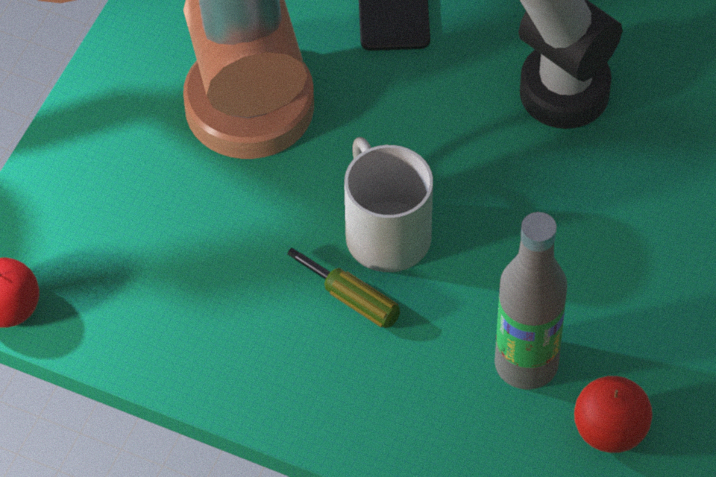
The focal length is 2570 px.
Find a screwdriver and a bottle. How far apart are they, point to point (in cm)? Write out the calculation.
Screwdriver: pixel (353, 292), depth ≈ 243.5 cm
Bottle: pixel (531, 308), depth ≈ 228.6 cm
Difference in the image plane ≈ 15.8 cm
Depth difference = 243.5 - 228.6 = 14.9 cm
Straight-line distance = √(difference in the image plane² + depth difference²) = √(15.8² + 14.9²) = 21.7 cm
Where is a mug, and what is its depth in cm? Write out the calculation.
Pixel: (388, 206)
Edges: (388, 145), (388, 271)
Size in pixels = 271 - 145 = 126 px
Physical size ≈ 12.3 cm
Distance = focal length · physical size / size in pixels = 2570 · 12.3 / 126 = 250.9 cm
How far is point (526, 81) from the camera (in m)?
2.56
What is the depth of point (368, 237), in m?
2.43
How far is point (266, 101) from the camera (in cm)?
249.2
